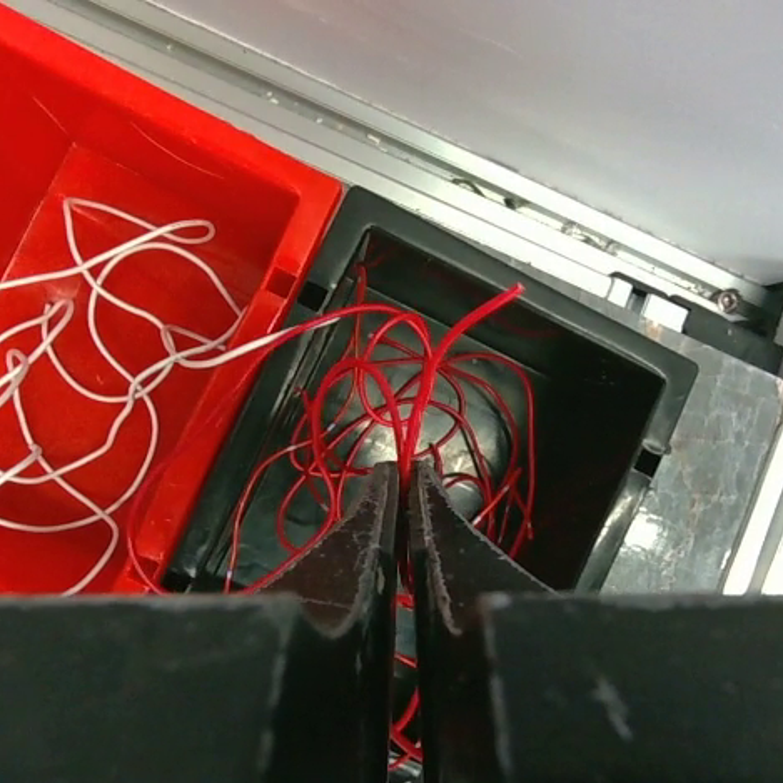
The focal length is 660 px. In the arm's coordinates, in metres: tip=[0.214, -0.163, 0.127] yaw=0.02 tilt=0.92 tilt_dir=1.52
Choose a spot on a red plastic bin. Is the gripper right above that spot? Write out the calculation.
Red plastic bin: pixel (4, 121)
Going straight down, the gripper lands at: (401, 481)
Error right in the picture ≈ -0.117 m
Error up in the picture ≈ 0.107 m
Picture right, in the arm's axes = (cos(yaw), sin(yaw)) = (cos(0.02), sin(0.02)) = (1.000, 0.020)
Picture up, in the arm's axes = (-sin(yaw), cos(yaw)) = (-0.020, 1.000)
Move = error right · picture right + error up · picture up = -0.117 · (1.000, 0.020) + 0.107 · (-0.020, 1.000) = (-0.119, 0.105) m
New position = tip + move = (0.214, -0.163) + (-0.119, 0.105) = (0.095, -0.058) m
Distance to move = √((-0.119)² + 0.105²) = 0.159 m
Lined up (within 0.02 m)? 0.159 ≥ 0.02, so no
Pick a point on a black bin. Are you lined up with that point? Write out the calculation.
Black bin: pixel (611, 388)
Going straight down, the gripper lands at: (401, 481)
Error right in the picture ≈ 0.081 m
Error up in the picture ≈ 0.024 m
Picture right, in the arm's axes = (cos(yaw), sin(yaw)) = (cos(0.02), sin(0.02)) = (1.000, 0.020)
Picture up, in the arm's axes = (-sin(yaw), cos(yaw)) = (-0.020, 1.000)
Move = error right · picture right + error up · picture up = 0.081 · (1.000, 0.020) + 0.024 · (-0.020, 1.000) = (0.081, 0.026) m
New position = tip + move = (0.214, -0.163) + (0.081, 0.026) = (0.295, -0.137) m
Distance to move = √(0.081² + 0.026²) = 0.085 m
Lined up (within 0.02 m)? 0.085 ≥ 0.02, so no
